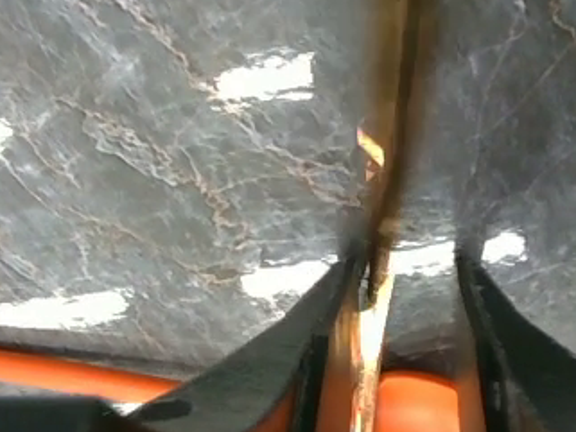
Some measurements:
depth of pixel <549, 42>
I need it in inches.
4.4 in
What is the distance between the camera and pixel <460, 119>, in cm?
12.5 cm
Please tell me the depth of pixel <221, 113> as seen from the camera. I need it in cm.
13.4 cm
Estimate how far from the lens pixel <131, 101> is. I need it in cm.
13.5 cm
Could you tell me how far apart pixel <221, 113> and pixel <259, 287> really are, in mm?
44 mm
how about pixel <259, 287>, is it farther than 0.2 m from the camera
No
